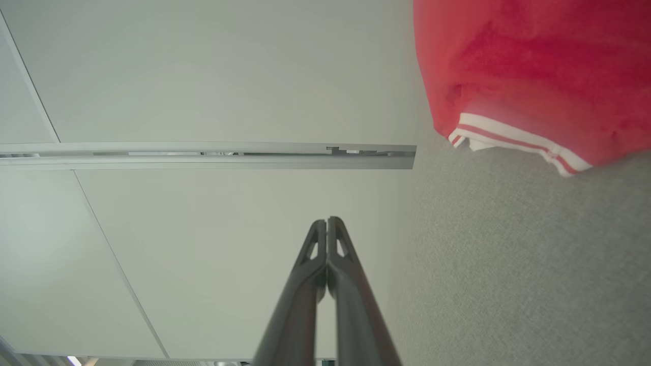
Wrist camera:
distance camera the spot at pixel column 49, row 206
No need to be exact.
715 millimetres
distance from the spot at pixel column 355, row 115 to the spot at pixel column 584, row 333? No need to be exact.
575 millimetres
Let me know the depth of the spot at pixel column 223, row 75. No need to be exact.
582 millimetres
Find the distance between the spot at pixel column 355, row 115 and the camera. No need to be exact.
640 millimetres
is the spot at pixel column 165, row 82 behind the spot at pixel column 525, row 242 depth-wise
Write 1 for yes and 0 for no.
1
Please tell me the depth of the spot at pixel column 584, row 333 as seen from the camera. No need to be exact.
127 millimetres
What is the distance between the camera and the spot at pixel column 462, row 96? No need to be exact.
191 millimetres
